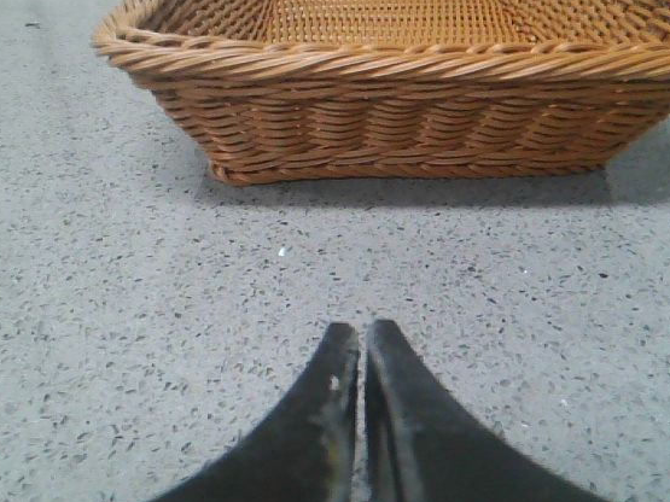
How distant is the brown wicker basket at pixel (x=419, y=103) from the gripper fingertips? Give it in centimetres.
12.6
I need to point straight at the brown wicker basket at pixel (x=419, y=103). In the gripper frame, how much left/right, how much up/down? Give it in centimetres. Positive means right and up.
[2.4, 3.7]
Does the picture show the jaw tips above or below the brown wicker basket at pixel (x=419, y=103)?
below
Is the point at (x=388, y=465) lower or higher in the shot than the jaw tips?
lower
